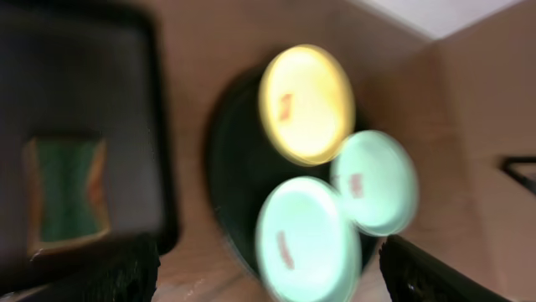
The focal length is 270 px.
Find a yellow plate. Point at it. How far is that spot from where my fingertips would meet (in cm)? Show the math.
Where the fingertips would meet: at (268, 248), depth: about 9.5 cm
Yellow plate: at (306, 97), depth: about 45.1 cm
Ahead = object depth - fingertip depth = 45.1 - 9.5 = 35.6 cm
Right of the fingertips: about 5.9 cm
Down from the fingertips: about -12.3 cm
Straight-line distance = sqrt(ahead^2 + right^2 + down^2) = sqrt(35.6^2 + 5.9^2 + (-12.3)^2) = 38.1 cm
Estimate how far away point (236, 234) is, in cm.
34.4
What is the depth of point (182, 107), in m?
0.342
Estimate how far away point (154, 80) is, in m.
0.327
